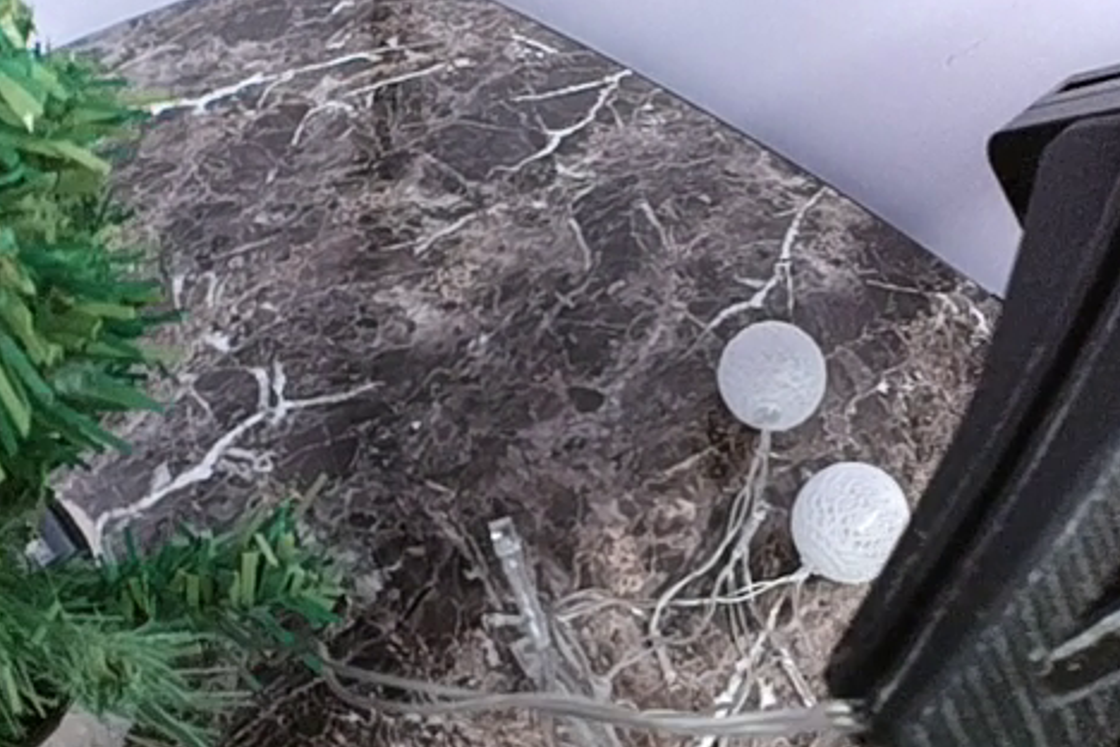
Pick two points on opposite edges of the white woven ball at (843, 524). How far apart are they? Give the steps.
Actual span: about 4.9 cm
Endpoints: (818, 572), (874, 467)
Apparent span = sqrt((874 - 818)^2 + (572 - 467)^2) = 119 px
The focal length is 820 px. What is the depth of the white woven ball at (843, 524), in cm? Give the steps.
Distance from the camera = focal length * actual span / apparent span = 820 * 4.9 / 119 = 33.8 cm
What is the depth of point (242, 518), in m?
0.297
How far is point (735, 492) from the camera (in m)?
0.360
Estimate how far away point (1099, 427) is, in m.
0.062
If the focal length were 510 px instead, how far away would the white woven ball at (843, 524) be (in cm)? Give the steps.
Distance from the camera = focal length * actual span / apparent span = 510 * 4.9 / 119 = 21.0 cm
